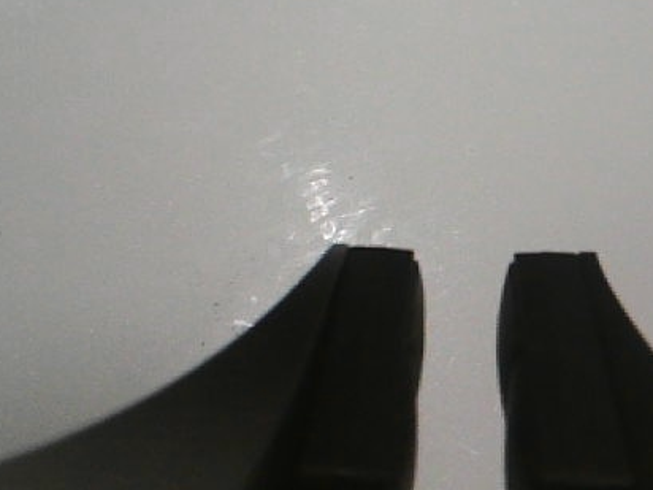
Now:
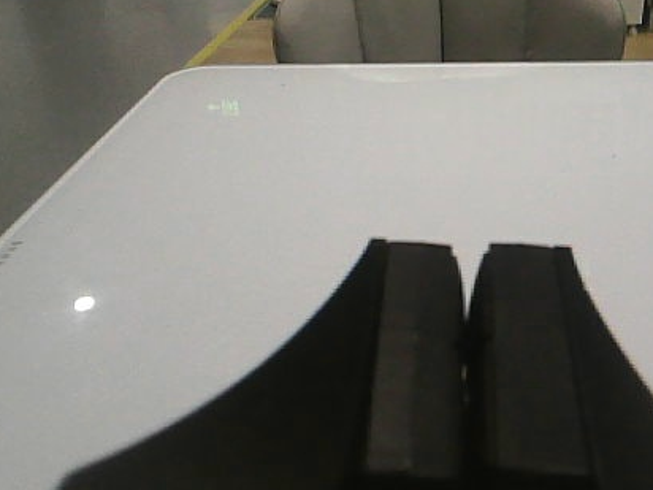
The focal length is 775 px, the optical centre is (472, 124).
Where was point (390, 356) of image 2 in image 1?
on the gripper
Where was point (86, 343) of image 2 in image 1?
out of view
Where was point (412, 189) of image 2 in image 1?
[322, 4]
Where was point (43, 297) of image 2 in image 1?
out of view
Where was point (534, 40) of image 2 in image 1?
out of view
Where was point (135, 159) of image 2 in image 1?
out of view
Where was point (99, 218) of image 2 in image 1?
out of view
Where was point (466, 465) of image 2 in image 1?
on the gripper
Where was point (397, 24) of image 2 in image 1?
out of view
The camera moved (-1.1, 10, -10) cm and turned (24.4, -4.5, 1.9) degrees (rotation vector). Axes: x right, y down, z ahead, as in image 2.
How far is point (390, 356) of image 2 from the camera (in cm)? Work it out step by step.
Match in image 1: it moves with the camera, so can't triangulate
Depth ≈ 8.9 cm
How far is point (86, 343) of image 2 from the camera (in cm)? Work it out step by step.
Match in image 1: out of view, so can't triangulate
Depth ≈ 47.3 cm
